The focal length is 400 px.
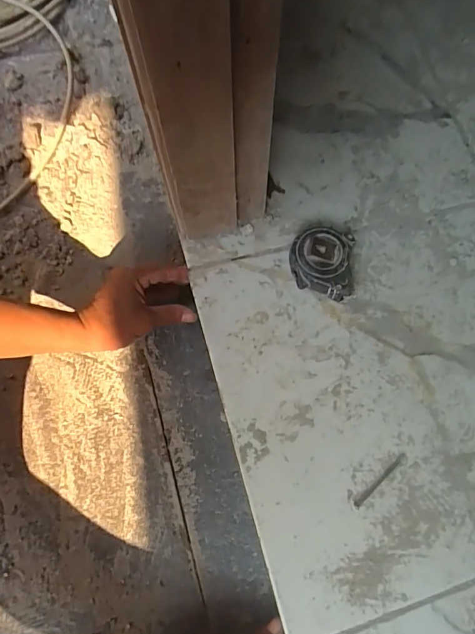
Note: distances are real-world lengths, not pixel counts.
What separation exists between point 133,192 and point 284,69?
0.258 m

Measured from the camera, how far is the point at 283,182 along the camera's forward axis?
1.658 feet

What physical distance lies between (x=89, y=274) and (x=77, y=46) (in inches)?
14.73

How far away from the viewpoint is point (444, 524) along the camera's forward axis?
14.66 inches

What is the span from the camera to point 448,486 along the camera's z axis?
15.15 inches

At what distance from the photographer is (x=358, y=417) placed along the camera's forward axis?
0.409 m

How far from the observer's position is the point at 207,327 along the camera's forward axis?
0.451 metres

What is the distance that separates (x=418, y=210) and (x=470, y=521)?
1.200 ft

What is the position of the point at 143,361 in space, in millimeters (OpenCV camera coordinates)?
(-110, 55, 487)

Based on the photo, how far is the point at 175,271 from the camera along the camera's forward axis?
0.457 metres

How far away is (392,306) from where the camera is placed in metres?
0.452

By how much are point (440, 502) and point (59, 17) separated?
0.840 metres

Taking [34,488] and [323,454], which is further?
[34,488]

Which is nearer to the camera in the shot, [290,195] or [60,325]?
[60,325]

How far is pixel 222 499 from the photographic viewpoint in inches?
16.94

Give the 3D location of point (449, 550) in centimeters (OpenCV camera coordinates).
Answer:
(21.5, 23.7, 36.4)

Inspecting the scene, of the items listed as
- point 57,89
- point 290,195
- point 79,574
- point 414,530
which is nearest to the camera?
point 414,530

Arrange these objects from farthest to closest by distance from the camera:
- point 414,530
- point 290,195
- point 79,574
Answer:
point 290,195 → point 79,574 → point 414,530

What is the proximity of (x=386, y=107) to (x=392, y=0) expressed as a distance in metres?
0.236

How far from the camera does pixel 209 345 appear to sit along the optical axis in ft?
1.451

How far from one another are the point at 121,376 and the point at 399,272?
13.88 inches

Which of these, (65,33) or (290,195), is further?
(65,33)

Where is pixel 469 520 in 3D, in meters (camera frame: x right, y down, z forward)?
(0.240, 0.211, 0.373)
